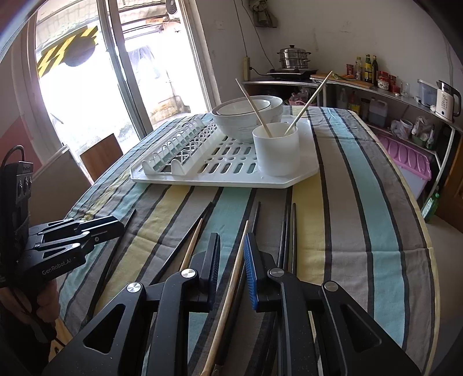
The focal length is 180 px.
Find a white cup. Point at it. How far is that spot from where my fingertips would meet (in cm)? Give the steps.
Where the fingertips would meet: at (231, 243), depth ~ 12.9 cm
White cup: at (278, 156), depth ~ 23.4 cm
Forward = object depth - fingertip depth = 23.4 - 12.9 = 10.5 cm
Right of the fingertips ~ 6.5 cm
Down from the fingertips ~ -8.9 cm
Straight-line distance = sqrt(forward**2 + right**2 + down**2) = sqrt(10.5**2 + 6.5**2 + (-8.9)**2) = 15.2 cm
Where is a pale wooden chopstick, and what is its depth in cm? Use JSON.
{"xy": [261, 119], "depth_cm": 26.4}
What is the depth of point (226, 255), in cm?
19.0
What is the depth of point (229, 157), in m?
0.335
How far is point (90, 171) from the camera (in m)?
0.923
